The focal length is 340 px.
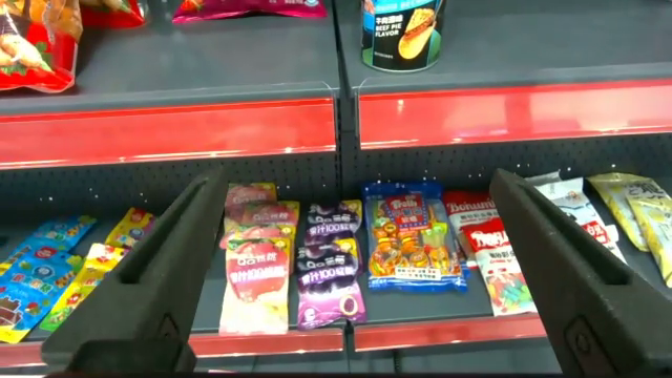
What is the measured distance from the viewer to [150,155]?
0.860 ft

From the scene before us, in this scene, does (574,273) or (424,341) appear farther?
(424,341)

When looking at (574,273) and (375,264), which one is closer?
(574,273)

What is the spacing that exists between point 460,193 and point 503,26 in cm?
42.7

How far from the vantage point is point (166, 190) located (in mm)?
748

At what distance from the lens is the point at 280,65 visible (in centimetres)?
28.7

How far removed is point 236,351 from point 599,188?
778 millimetres

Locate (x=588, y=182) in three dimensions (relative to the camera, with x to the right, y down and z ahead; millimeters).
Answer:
(549, -28, 750)

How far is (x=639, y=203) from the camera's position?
2.218ft

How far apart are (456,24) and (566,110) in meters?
0.150

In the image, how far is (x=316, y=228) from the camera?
25.99 inches

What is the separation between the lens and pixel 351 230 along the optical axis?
652mm

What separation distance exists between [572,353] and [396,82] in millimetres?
209

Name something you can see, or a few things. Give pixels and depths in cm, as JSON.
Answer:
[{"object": "snack packets", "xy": [408, 236], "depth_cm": 61.6}]

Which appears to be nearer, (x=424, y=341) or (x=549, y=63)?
(x=549, y=63)

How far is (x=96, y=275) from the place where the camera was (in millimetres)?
644

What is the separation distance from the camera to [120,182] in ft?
2.414

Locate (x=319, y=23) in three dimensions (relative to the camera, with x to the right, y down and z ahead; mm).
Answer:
(-18, -177, 356)
